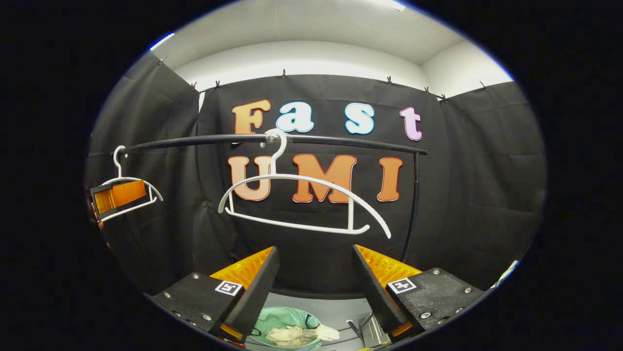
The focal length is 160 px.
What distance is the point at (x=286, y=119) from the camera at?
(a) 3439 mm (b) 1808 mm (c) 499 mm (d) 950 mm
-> (d)
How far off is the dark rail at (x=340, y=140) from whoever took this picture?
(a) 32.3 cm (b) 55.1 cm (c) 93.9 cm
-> (a)
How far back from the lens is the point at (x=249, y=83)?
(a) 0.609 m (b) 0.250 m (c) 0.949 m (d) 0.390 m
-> (c)
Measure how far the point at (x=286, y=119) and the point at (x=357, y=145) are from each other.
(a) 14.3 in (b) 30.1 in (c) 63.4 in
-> (b)
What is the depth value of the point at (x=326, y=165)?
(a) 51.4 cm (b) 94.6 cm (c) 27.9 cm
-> (b)
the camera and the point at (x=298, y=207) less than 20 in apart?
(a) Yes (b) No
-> (b)
